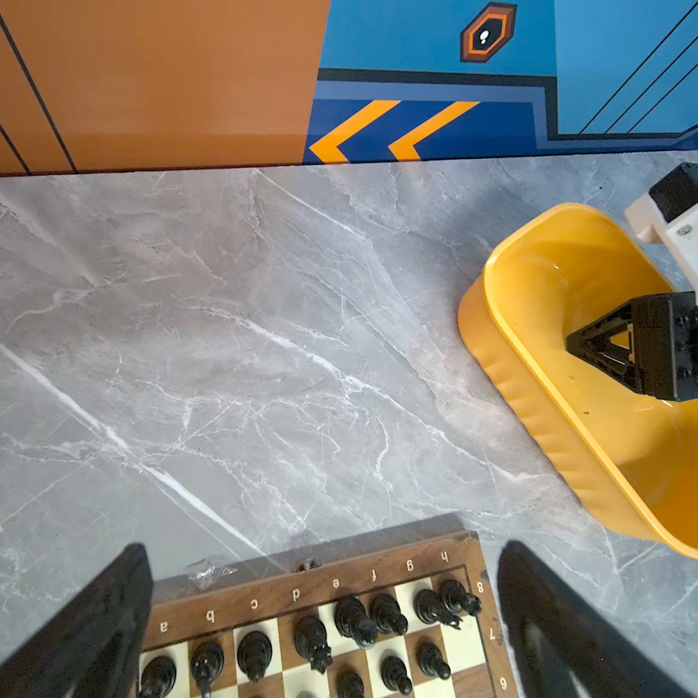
**What vertical direction in the picture is the black pawn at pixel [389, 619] from the yellow plastic tray at pixel [672, 471], up or down?**
Down

**With the yellow plastic tray at pixel [672, 471] as the reference, is the black pawn to its left or right in the image?**
Left

**is the yellow plastic tray at pixel [672, 471] farther from the camera than the black pawn or closer? one word please**
Farther

**If a person nudged the board at pixel [269, 604] into line with the gripper, toward which side of the image would they nudge it?**
Right

**Considering only the vertical axis of the image, is the yellow plastic tray at pixel [672, 471] down or up from the board at pixel [269, 604]?**
Up

